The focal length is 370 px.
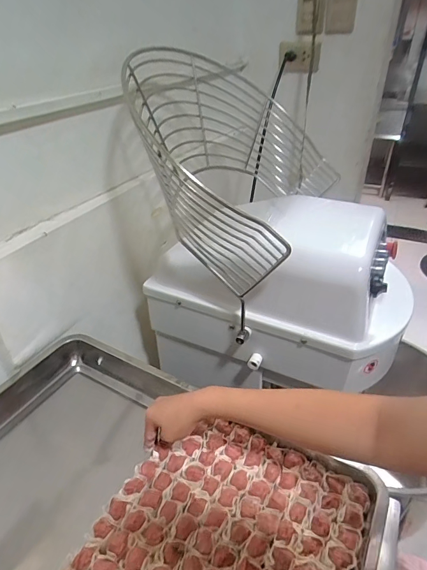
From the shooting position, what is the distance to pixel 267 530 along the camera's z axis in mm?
448

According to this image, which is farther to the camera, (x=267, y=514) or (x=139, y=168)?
(x=139, y=168)

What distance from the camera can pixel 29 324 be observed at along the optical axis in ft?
2.130

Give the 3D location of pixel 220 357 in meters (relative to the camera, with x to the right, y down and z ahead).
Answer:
(0.016, 0.162, 0.829)

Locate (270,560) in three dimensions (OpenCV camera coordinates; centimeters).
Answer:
(6.5, 31.5, 42.3)

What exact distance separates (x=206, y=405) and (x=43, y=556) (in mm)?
732

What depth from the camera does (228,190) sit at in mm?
1133

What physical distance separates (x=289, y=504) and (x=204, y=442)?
0.139 metres

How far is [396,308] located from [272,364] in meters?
0.269

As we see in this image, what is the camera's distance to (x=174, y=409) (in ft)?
1.564

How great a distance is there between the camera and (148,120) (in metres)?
0.692

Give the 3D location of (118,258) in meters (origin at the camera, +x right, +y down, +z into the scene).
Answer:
(-0.212, -0.059, 0.830)

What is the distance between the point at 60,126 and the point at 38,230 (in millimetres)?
186

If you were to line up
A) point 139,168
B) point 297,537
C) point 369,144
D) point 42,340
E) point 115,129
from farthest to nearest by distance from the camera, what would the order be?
point 369,144
point 139,168
point 115,129
point 42,340
point 297,537

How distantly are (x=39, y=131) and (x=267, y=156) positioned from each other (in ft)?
1.702

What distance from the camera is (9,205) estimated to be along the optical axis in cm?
60.5

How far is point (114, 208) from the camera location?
0.765 m

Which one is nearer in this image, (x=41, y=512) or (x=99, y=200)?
(x=99, y=200)

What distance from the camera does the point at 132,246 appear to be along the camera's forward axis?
0.861 meters

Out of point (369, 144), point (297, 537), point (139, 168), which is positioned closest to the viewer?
point (297, 537)

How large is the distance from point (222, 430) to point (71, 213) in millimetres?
466

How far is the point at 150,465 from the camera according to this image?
51.6cm
